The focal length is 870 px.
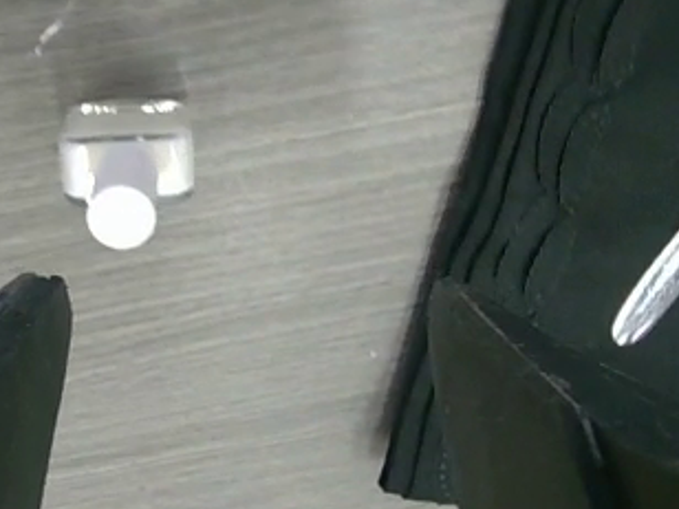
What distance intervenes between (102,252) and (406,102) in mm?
104

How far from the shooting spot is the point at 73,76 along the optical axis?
0.24 m

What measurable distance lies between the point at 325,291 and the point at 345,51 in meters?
0.08

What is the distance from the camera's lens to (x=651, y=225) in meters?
0.28

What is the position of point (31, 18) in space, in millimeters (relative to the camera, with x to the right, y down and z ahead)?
(-86, -66, 230)

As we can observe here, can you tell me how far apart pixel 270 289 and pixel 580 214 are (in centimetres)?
10.1

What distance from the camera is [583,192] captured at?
275mm

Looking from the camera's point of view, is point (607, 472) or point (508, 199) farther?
point (508, 199)

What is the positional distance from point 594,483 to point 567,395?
14mm

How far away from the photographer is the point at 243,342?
0.933ft

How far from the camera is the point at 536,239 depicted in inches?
10.94

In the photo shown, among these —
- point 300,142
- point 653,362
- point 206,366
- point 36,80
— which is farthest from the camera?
point 653,362

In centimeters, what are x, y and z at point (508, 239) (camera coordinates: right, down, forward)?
(5.2, -0.5, 27.6)

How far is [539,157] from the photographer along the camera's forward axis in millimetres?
266

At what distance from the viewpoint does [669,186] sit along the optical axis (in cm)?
28.0

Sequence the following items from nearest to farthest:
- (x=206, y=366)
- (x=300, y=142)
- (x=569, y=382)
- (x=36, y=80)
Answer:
(x=569, y=382) → (x=36, y=80) → (x=300, y=142) → (x=206, y=366)

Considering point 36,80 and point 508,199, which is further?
point 508,199

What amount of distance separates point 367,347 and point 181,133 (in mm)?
106

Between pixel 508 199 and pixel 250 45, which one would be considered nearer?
pixel 250 45

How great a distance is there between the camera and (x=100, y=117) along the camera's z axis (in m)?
0.23

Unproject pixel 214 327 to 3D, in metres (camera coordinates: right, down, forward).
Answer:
(-0.041, 0.023, 0.280)

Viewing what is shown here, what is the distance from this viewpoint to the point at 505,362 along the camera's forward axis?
0.350 feet

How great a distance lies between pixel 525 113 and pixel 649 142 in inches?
1.62
